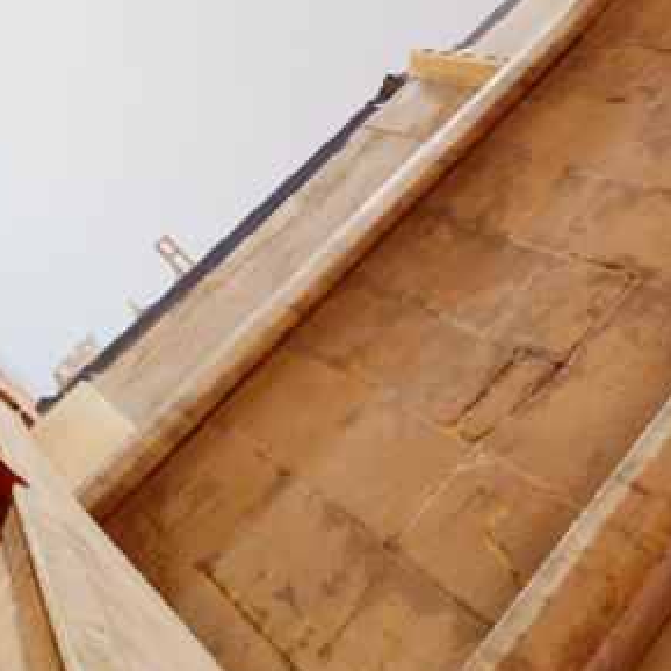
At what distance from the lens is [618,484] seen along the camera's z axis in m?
3.36

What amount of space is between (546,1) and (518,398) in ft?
15.5

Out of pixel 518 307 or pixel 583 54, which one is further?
pixel 583 54

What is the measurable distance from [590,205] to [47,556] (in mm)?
3802

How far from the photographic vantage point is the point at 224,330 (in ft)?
17.8

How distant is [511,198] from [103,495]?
3185mm

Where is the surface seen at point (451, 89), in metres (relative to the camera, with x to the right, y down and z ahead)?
(0.96, -2.11, 6.44)

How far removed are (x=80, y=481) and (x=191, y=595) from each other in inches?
57.6

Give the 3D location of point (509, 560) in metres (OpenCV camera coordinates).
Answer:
(0.76, 1.00, 3.42)

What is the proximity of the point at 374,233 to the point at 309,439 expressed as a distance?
1562mm

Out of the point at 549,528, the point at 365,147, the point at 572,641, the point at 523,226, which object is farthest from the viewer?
the point at 365,147

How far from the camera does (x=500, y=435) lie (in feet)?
12.6

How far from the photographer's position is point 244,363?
463 cm

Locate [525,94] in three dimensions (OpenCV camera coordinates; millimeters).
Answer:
(1369, -1775, 5570)

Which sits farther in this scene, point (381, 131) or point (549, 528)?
point (381, 131)

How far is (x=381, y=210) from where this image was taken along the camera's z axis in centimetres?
513

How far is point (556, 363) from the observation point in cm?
402

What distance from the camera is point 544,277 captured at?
4.43 m

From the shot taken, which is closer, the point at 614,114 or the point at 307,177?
the point at 614,114

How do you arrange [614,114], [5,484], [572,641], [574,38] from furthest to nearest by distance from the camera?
[574,38] → [614,114] → [572,641] → [5,484]

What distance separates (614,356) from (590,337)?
0.56ft

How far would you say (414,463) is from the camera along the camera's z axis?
3904 mm

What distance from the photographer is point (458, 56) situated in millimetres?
6461
